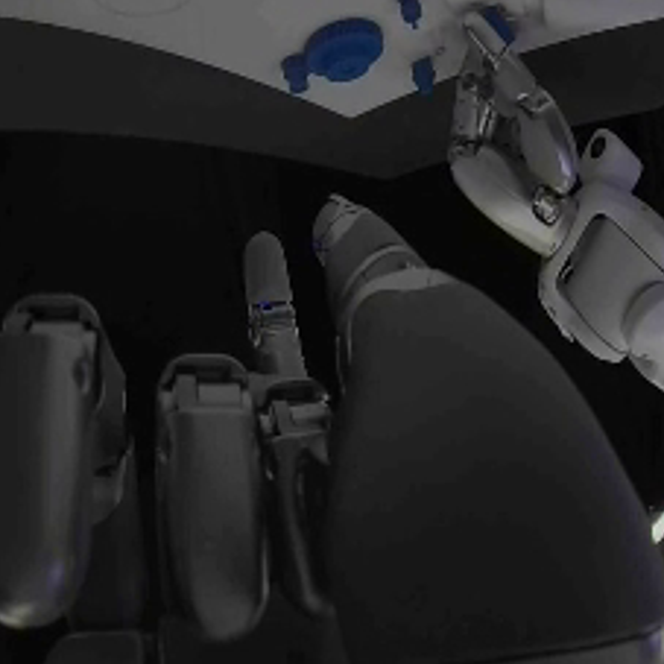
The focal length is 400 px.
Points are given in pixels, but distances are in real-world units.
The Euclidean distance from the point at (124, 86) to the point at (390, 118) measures 33.2 centimetres.
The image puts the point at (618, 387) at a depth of 99.3 centimetres.
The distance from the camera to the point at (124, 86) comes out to 25.3 centimetres.
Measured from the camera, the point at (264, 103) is 36.1 centimetres away.
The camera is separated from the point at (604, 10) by 23.3 centimetres.
